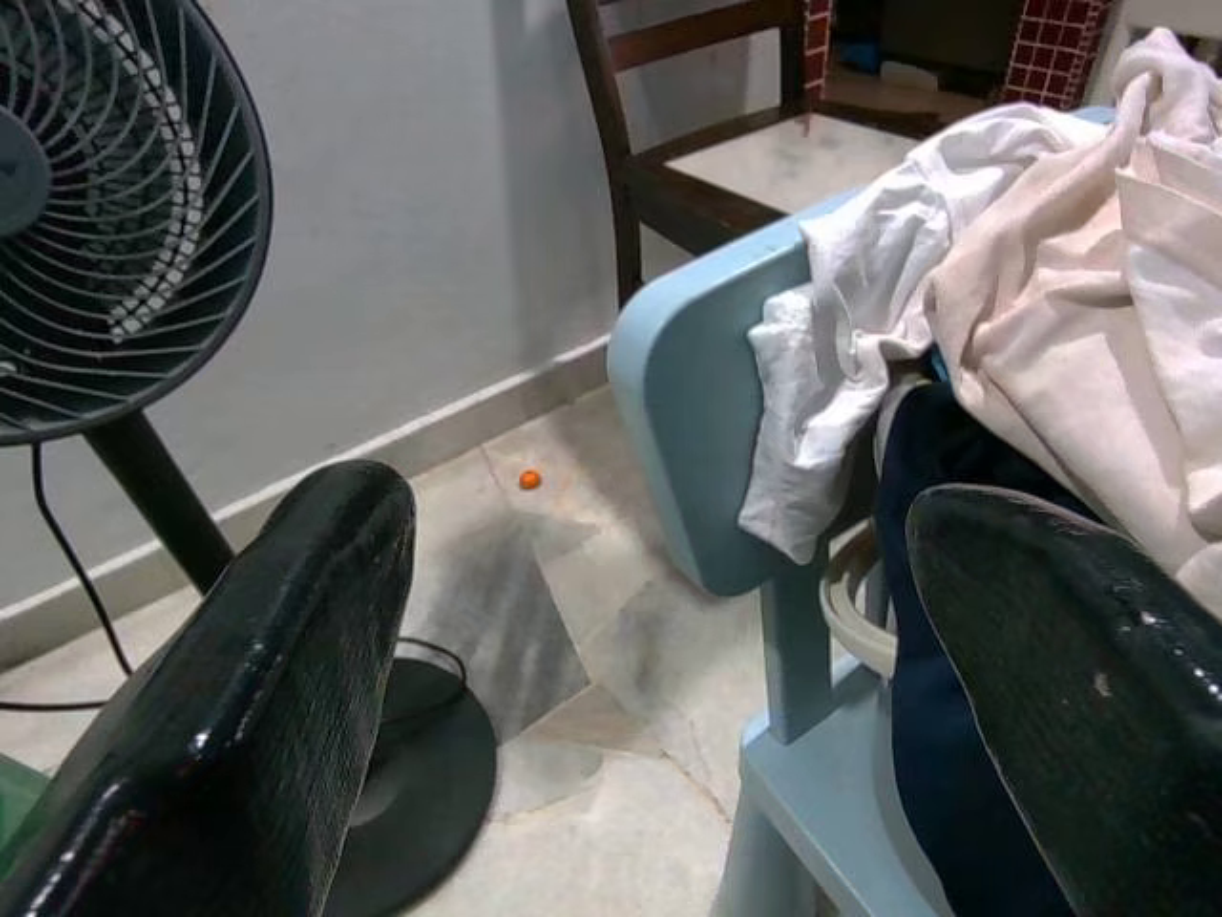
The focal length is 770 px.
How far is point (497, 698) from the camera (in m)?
0.950
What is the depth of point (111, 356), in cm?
39.6
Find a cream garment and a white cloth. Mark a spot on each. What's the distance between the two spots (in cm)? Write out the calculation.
Cream garment: at (1075, 304), depth ≈ 23.7 cm
White cloth: at (825, 339), depth ≈ 33.3 cm
Offset across the image ≈ 5.2 cm
Depth offset = 33.3 − 23.7 = 9.6 cm
Total distance = √(offset across the image² + depth offset²) = √(5.2² + 9.6²) = 10.9 cm
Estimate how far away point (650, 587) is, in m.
1.050
